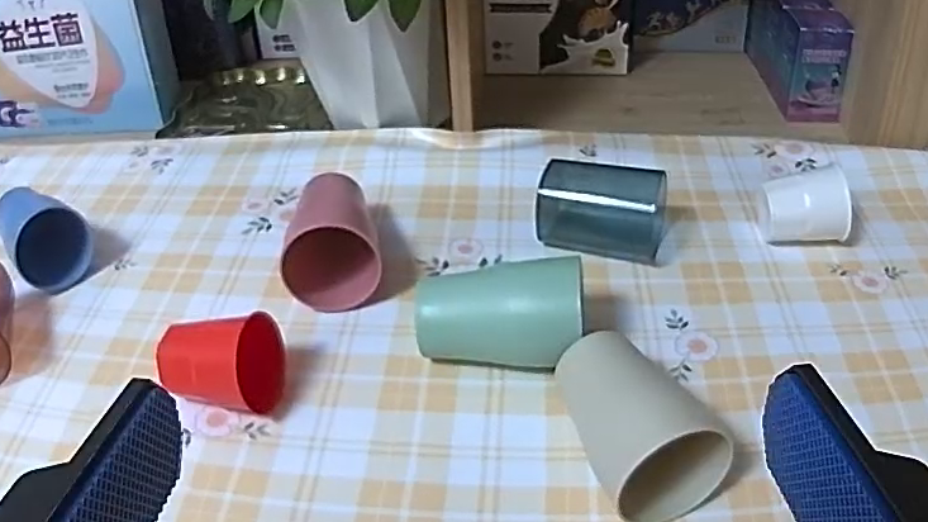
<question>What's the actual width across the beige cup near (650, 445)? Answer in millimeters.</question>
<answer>About 63 mm.</answer>
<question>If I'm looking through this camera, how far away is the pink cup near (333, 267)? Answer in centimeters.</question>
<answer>About 58.9 cm.</answer>
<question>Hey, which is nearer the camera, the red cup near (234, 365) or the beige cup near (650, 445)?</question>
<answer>The beige cup.</answer>
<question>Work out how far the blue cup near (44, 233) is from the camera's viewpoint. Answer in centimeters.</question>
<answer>About 59.5 cm.</answer>
